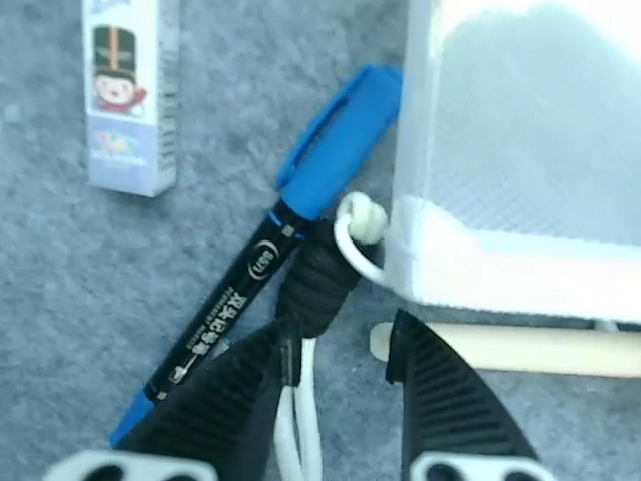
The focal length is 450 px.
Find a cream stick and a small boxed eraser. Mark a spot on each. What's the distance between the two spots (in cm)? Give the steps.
Cream stick: pixel (501, 346), depth ≈ 12.5 cm
Small boxed eraser: pixel (125, 95), depth ≈ 10.2 cm
Difference across the image ≈ 11.2 cm
Depth difference = 12.5 − 10.2 = 2.3 cm
Total distance = √(difference across the image² + depth difference²) = √(11.2² + 2.3²) = 11.4 cm
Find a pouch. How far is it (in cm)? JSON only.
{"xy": [521, 150], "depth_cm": 11.3}
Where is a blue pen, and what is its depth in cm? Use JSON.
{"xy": [301, 230], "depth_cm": 11.5}
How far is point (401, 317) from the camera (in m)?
0.124
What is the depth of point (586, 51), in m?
0.105
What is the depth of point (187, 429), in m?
0.084
